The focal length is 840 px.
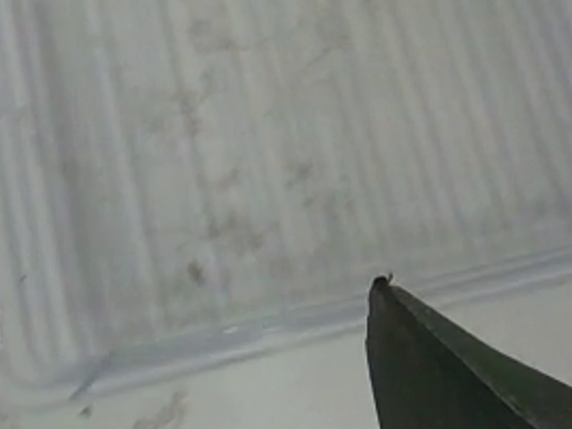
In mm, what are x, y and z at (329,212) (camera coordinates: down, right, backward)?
(-1, 20, -410)

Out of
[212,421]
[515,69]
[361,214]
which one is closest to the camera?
[212,421]

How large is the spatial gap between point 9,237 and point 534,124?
0.265m

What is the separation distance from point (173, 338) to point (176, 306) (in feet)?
0.049

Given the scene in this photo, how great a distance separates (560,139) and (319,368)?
16.7 centimetres

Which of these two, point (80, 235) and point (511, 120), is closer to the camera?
point (80, 235)

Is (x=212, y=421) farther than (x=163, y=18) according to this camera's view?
No

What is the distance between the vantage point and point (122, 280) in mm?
391

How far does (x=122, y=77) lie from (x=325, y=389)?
18.1cm

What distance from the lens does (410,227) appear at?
0.412 meters

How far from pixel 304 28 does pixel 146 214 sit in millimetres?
126

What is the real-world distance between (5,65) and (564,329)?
301 millimetres

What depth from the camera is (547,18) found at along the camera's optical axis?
447 millimetres

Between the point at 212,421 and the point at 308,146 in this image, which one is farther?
the point at 308,146

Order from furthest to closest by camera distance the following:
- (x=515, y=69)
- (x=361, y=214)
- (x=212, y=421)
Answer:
(x=515, y=69)
(x=361, y=214)
(x=212, y=421)

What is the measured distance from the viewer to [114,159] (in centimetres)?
40.5

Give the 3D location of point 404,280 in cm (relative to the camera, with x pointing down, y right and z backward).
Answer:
(3.1, 5.5, -40.6)

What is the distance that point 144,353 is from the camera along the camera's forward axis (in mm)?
385

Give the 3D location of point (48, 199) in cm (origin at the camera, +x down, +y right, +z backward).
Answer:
(-0.7, -11.6, -39.7)

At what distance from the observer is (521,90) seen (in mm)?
436

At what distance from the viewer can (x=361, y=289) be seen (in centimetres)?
40.3

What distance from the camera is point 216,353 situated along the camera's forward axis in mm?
389

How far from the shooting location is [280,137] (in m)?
0.416
